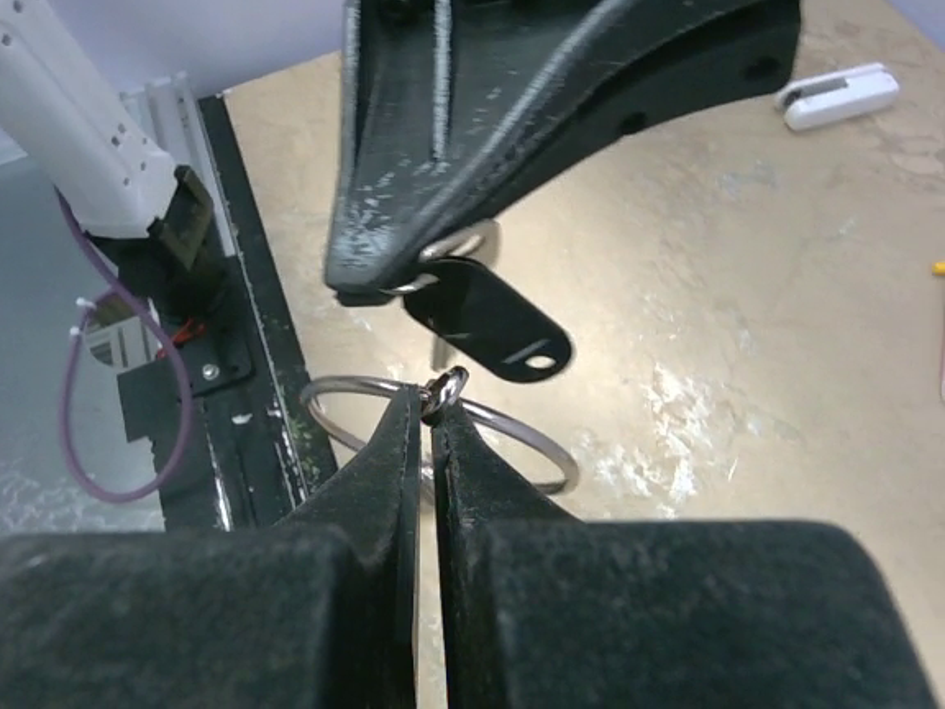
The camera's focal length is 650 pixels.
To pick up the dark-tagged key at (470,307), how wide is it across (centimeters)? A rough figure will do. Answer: 2
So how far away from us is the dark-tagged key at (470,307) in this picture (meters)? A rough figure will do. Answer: 0.15
